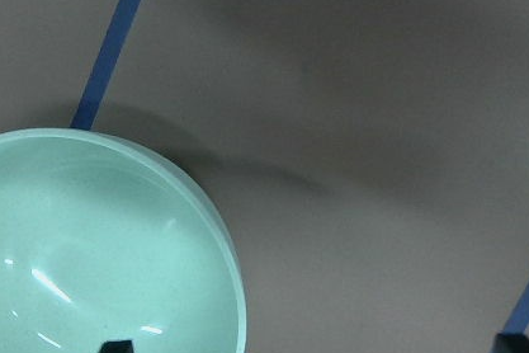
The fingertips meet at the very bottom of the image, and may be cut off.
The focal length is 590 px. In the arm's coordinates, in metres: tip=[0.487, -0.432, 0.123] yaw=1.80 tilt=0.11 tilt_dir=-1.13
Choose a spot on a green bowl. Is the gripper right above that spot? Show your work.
Green bowl: at (48, 244)
Spot straight below the gripper: (319, 222)
Error right in the picture ≈ -0.131 m
Error up in the picture ≈ -0.007 m
Picture right, in the arm's axes = (cos(yaw), sin(yaw)) = (cos(1.80), sin(1.80)) = (-0.227, 0.974)
Picture up, in the arm's axes = (-sin(yaw), cos(yaw)) = (-0.974, -0.227)
Move = error right × picture right + error up × picture up = -0.131 × (-0.227, 0.974) + (-0.007) × (-0.974, -0.227) = (0.037, -0.126) m
Target = tip + move = (0.487, -0.432) + (0.037, -0.126) = (0.524, -0.558) m
Distance to move = √(0.037² + (-0.126)²) = 0.131 m
Lined up (within 0.02 m)? 0.131 ≥ 0.02, so no
